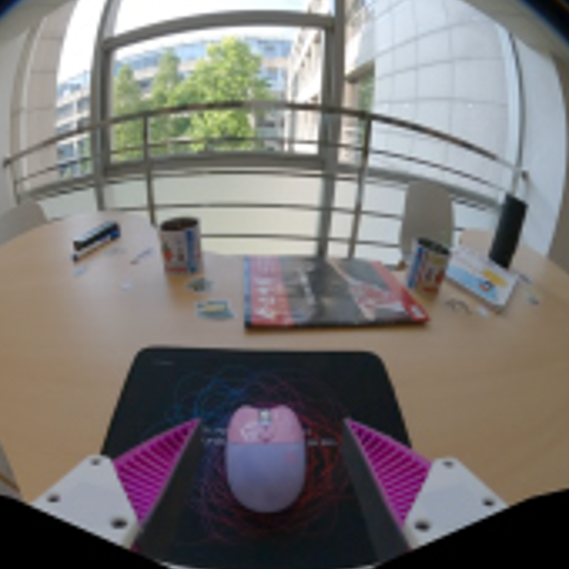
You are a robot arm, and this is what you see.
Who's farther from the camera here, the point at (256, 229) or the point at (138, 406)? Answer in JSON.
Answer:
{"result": "point at (256, 229)"}
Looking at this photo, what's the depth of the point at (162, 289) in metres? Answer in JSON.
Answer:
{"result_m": 0.447}
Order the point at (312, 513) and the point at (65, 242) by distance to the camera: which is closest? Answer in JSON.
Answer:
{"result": "point at (312, 513)"}
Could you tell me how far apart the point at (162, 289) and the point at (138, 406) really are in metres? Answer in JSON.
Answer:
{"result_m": 0.231}
